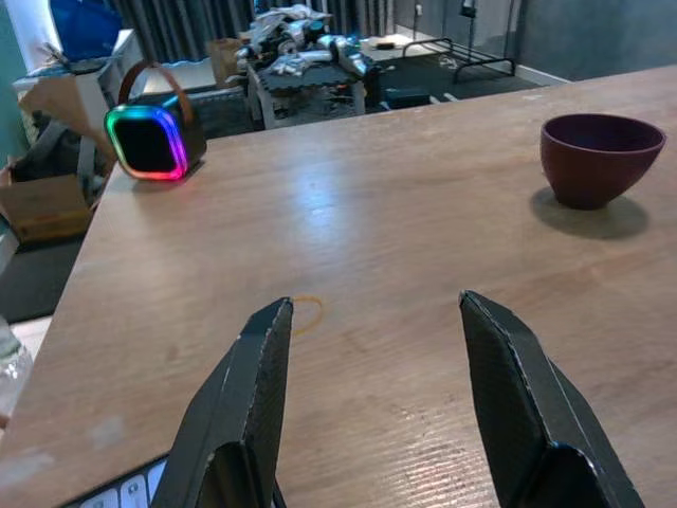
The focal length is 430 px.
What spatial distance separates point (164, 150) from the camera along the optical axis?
0.46 m

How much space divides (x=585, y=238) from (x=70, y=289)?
0.39 metres

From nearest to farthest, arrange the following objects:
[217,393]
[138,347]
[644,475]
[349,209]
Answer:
[217,393] → [644,475] → [138,347] → [349,209]

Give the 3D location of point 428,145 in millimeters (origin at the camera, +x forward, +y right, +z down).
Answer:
(510, 102, -127)

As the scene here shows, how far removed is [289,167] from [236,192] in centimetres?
7.5

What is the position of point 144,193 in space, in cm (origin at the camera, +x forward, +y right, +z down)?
(43.9, -20.4, -6.1)

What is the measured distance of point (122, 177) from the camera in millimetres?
479

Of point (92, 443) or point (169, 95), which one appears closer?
point (92, 443)

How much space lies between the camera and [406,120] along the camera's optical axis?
594 millimetres

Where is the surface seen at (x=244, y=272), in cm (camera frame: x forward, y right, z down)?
(31.9, -7.3, 1.5)

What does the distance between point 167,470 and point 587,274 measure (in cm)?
30.1

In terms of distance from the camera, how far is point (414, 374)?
0.23 metres

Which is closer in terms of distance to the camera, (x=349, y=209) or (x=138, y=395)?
(x=138, y=395)

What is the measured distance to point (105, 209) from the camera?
419 mm

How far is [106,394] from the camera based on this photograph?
23.5cm

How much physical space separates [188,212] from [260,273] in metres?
0.13

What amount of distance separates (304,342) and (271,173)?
25.8 cm

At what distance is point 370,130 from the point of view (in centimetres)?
56.4

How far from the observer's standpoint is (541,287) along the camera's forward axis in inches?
11.24

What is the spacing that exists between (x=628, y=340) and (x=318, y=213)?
0.25 meters

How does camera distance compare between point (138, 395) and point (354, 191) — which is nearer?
point (138, 395)

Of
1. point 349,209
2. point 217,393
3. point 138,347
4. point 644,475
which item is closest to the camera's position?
point 217,393

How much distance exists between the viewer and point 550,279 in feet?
0.95
